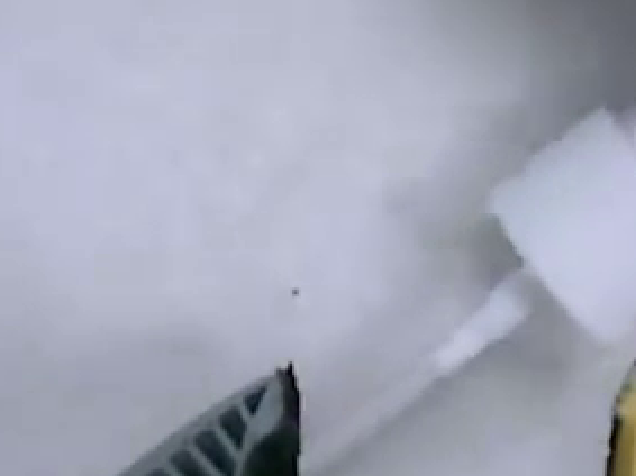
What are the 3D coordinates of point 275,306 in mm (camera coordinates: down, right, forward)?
(9, -6, 140)

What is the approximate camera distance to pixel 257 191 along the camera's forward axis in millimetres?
136

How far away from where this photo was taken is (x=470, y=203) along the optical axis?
13.1cm

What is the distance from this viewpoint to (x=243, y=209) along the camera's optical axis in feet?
0.45

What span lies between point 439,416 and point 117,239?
5.1cm

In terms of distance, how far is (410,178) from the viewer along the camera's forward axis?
132 mm

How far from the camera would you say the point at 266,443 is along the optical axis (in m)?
0.12

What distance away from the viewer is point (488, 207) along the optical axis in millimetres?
131

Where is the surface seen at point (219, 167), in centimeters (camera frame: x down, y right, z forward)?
(-0.9, -1.3, 13.6)

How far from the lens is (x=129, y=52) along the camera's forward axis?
13.4 centimetres

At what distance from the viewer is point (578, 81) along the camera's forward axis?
0.409 ft

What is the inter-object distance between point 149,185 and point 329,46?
31 millimetres

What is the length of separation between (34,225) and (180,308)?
0.076ft

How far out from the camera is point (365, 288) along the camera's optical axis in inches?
5.40

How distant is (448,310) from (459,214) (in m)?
0.01

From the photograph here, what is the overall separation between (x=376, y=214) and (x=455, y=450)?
0.118 ft

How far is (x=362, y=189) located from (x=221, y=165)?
0.02 meters

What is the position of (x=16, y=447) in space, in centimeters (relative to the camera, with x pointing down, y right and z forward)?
(3.1, -4.5, 15.4)
